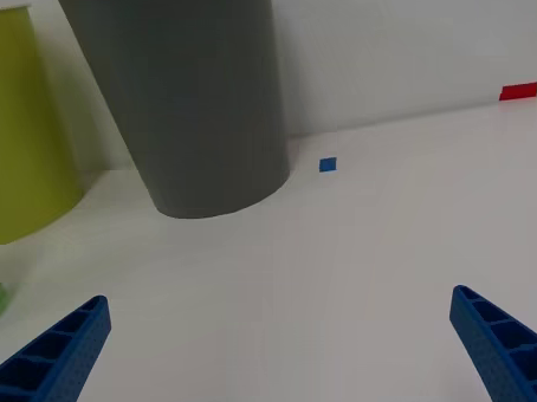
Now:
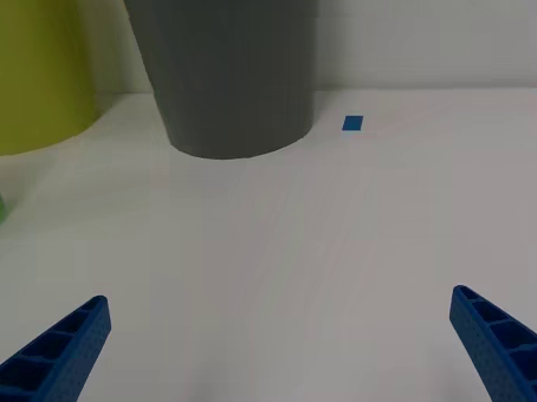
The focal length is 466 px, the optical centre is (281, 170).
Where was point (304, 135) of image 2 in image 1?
[284, 183]
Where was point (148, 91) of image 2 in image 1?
[128, 165]
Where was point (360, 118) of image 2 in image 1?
[333, 159]
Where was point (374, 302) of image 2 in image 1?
[373, 323]
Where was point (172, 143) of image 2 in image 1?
[158, 209]
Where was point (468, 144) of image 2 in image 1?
[437, 168]
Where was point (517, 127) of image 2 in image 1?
[478, 145]
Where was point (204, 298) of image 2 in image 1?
[212, 348]
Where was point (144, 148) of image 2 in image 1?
[133, 218]
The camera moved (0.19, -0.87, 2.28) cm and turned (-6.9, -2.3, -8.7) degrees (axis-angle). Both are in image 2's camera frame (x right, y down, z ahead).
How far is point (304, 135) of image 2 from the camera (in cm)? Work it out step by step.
In image 1: (284, 183)
Lens distortion: small
Corrected for the turn = (284, 183) rotated by (6.9, 2.3, 8.7) degrees = (305, 129)
Shift in y = 129 - 135 = -6 px, too small to triangulate
Depth by eye ≈ 47.2 cm
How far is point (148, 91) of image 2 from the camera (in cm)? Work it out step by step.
In image 1: (128, 165)
Lens distortion: small
Corrected for the turn = (128, 165) rotated by (6.9, 2.3, 8.7) degrees = (154, 87)
Shift in x = 154 - 148 = 6 px, too small to triangulate
Depth by eye ≈ 63.8 cm
